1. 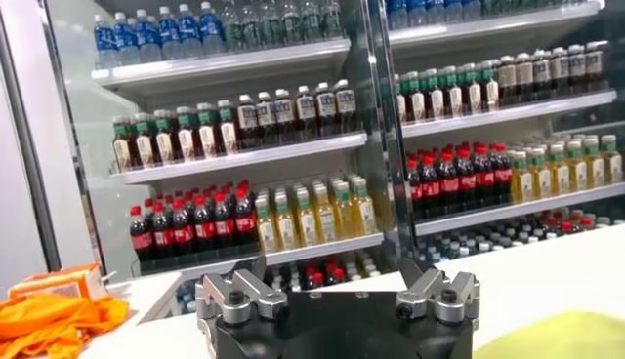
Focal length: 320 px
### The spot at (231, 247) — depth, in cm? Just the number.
113

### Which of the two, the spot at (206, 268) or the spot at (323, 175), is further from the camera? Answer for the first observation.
spot at (323, 175)

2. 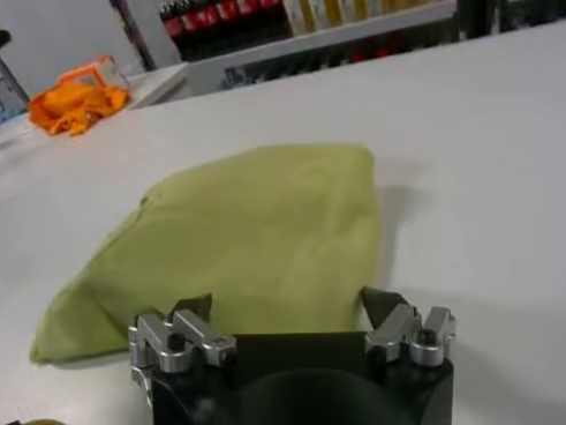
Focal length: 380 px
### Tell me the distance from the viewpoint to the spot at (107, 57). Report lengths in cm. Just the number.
97

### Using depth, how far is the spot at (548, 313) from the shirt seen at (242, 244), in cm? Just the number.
20

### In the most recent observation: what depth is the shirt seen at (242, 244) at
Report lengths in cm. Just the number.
29

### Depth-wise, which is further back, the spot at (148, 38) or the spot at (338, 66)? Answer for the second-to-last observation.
spot at (338, 66)

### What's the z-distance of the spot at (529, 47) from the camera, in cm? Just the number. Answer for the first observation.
149

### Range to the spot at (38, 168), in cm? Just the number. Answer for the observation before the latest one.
159

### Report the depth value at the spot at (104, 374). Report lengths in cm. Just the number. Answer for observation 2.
28

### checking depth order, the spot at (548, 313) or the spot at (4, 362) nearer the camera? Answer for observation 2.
spot at (548, 313)

